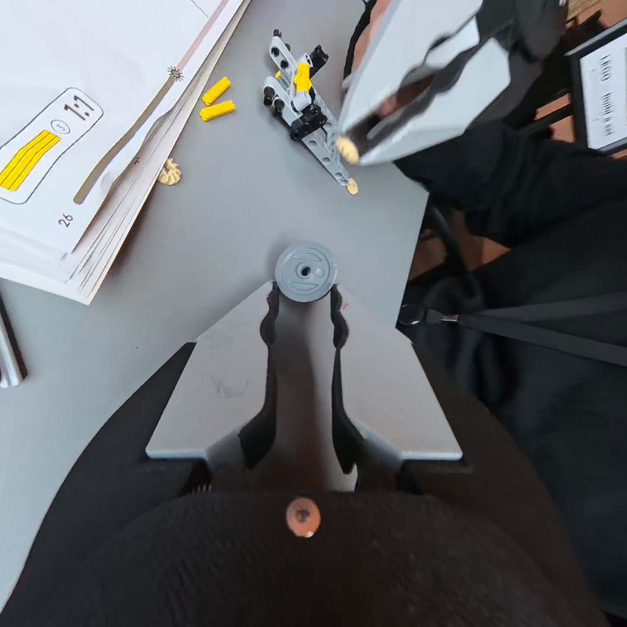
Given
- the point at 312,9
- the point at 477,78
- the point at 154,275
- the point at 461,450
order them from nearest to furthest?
the point at 461,450 → the point at 154,275 → the point at 477,78 → the point at 312,9

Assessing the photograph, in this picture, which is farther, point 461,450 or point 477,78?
point 477,78

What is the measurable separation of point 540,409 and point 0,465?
318mm

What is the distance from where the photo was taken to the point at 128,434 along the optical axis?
0.07 metres

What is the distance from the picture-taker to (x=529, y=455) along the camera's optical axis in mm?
235

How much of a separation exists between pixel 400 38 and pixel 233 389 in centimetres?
15.3

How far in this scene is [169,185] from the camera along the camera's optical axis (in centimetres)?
12.2

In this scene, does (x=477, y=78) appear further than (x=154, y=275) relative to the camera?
Yes

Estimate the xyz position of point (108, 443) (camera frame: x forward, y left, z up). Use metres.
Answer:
(0.064, 0.046, -0.029)

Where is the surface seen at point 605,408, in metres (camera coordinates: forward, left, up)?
(0.227, -0.219, -0.072)

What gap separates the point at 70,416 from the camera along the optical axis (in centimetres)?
8.6

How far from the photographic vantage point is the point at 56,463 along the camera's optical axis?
8.2cm

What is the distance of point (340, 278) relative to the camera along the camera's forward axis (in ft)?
0.67

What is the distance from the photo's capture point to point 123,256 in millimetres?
105

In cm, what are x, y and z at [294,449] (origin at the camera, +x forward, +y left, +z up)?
(14.9, 1.0, -6.9)

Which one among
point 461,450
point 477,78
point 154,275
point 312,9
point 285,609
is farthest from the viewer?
point 312,9

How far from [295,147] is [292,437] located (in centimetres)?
17.6

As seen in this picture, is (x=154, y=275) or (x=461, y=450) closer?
(x=461, y=450)

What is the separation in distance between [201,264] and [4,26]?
8.8 cm

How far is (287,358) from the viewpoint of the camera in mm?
156

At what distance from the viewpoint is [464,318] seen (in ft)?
1.02

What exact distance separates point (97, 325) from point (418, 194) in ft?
1.16

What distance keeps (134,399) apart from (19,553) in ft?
0.17
